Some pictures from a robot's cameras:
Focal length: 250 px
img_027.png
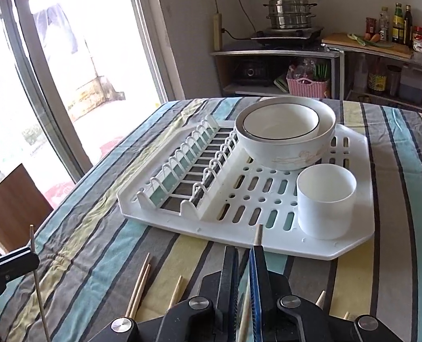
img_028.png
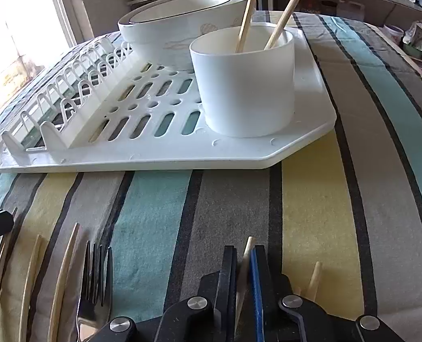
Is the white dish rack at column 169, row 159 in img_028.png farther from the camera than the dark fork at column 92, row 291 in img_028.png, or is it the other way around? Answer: The white dish rack is further away.
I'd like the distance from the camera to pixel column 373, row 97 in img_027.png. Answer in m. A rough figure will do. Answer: Around 1.25 meters.
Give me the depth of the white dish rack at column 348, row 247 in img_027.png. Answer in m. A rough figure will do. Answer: 0.23 meters from the camera.
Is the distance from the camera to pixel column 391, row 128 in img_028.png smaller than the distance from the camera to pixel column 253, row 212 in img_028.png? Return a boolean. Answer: False
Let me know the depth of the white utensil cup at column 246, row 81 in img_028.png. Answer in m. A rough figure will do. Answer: About 0.13 meters from the camera.
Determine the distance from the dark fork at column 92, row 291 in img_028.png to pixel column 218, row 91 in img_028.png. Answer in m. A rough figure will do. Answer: Straight line: 0.14 meters.
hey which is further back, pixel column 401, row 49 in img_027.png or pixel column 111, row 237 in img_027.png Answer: That would be pixel column 401, row 49 in img_027.png.
